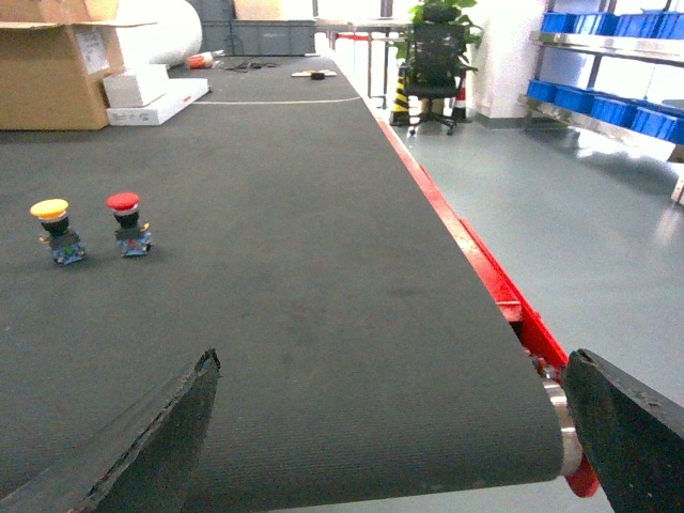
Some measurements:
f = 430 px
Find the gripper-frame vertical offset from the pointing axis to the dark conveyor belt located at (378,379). It's 21.3 centimetres down in the gripper's frame.
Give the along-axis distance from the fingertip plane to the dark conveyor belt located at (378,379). That'd be 20.7 centimetres.
